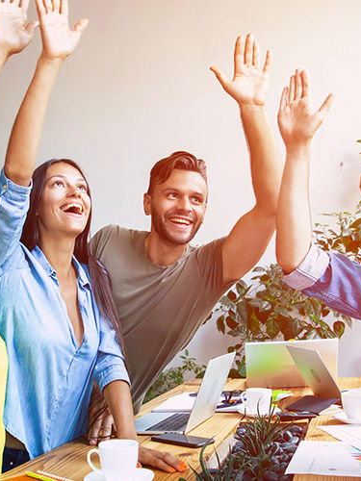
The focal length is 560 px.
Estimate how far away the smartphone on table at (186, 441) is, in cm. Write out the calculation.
Endpoints: (154, 435), (209, 444)
Actual size ≈ 14.3 cm
Size in pixels = √((209 − 154)² + (444 − 435)²) = 56 px
Depth = focal length × actual size ÷ size in pixels = 560 × 14.3 ÷ 56 = 143.0 cm
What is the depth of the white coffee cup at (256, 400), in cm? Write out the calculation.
Endpoints: (257, 387), (257, 416)
Actual size ≈ 8.7 cm
Size in pixels = 416 − 387 = 29 px
Depth = focal length × actual size ÷ size in pixels = 560 × 8.7 ÷ 29 = 168.0 cm
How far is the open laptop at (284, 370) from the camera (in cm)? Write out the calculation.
Endpoints: (245, 366), (338, 362)
Actual size ≈ 33.0 cm
Size in pixels = √((338 − 245)² + (366 − 362)²) = 93 px
Depth = focal length × actual size ÷ size in pixels = 560 × 33.0 ÷ 93 = 198.7 cm
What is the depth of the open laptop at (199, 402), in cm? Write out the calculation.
Endpoints: (137, 433), (234, 355)
Actual size ≈ 35.9 cm
Size in pixels = √((234 − 137)² + (433 − 355)²) = 124 px
Depth = focal length × actual size ÷ size in pixels = 560 × 35.9 ÷ 124 = 162.1 cm
